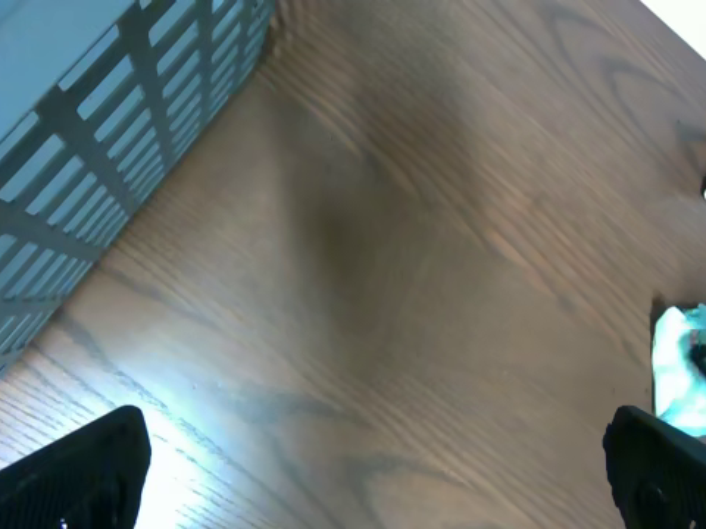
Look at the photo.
What's the depth of the packet at 677,373 in this frame (metres)? Round it. Format: JSON
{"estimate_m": 0.44}
Distance of the surface at 187,97 relative to the packet at 677,373 (metres)? Round it. Format: JSON
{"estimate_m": 0.48}
Can you tell me which is farther away, the surface at 533,25 or the surface at 240,30? Format: JSON
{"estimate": "surface at 533,25"}
dist the surface at 233,294 to the surface at 368,106 (metres)? Round it. Format: JSON
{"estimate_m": 0.20}
